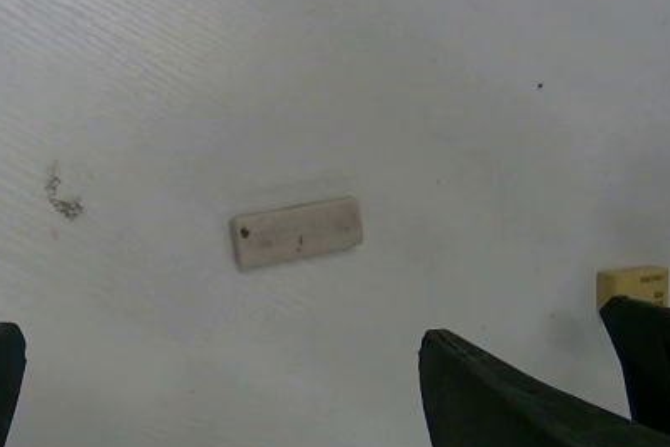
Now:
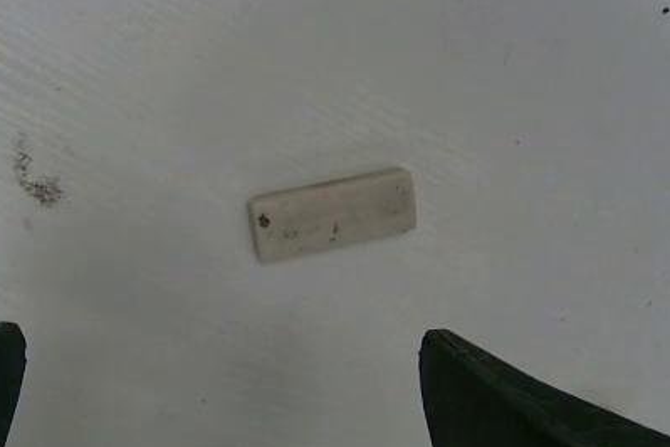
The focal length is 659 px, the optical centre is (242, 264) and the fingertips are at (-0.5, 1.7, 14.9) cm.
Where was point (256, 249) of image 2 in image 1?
[236, 258]
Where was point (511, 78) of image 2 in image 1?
[430, 131]
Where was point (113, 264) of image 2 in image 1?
[122, 270]
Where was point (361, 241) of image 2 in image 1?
[320, 252]
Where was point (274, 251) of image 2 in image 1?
[252, 257]
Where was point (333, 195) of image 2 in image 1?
[298, 214]
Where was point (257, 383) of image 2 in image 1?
[238, 376]
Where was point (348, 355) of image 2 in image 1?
[312, 351]
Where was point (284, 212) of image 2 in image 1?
[260, 226]
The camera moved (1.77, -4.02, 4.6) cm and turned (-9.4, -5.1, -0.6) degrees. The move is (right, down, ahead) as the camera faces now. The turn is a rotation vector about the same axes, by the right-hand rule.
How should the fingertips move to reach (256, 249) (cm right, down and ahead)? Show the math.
Same point in image 1: (236, 258)
Lens distortion: small
Without the rotation = (236, 258) rotated by (9.4, 5.1, 0.6) degrees = (296, 149)
Disparity in y = 149 - 249 = -100 px
Pixels from centre = 149 - 264 = -115 px
Depth = (focal length * move down - pixels from centre * move ahead) / disparity = (659 * (-4.02) - (-115) * 4.6) / (-100) = (-2649.18 - (-529)) / (-100) = -2120.18 / (-100) = 21.2 cm
Right of the camera = (x - centre x) * depth / focal length = (256 - 242) * 21.2 / 659 = 0.5 cm
Down from the camera = (y - centre y) * depth / focal length = (249 - 264) * 21.2 / 659 = -0.5 cm
From the fingertips = (right, down, depth) - fingertips = (0.5, -0.5, 21.2) - (-0.5, 1.7, 14.9) = (1.0, -2.2, 6.3) cm
Is that point where the fingertips would close? no
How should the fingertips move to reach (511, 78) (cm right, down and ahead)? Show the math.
Same point in image 1: (430, 131)
Lens distortion: small
Without the rotation = (430, 131) rotated by (9.4, 5.1, 0.6) degrees = (509, 10)
Disparity in y = 10 - 78 = -68 px
Pixels from centre = 10 - 264 = -254 px
Depth = (focal length * move down - pixels from centre * move ahead) / disparity = (659 * (-4.02) - (-254) * 4.6) / (-68) = (-2649.18 - (-1168.4)) / (-68) = -1480.78 / (-68) = 21.8 cm
Right of the camera = (x - centre x) * depth / focal length = (511 - 242) * 21.8 / 659 = 8.9 cm
Down from the camera = (y - centre y) * depth / focal length = (78 - 264) * 21.8 / 659 = -6.2 cm
From the fingertips = (right, down, depth) - fingertips = (8.9, -6.2, 21.8) - (-0.5, 1.7, 14.9) = (9.4, -7.9, 6.9) cm
Is that point where the fingertips would close? no
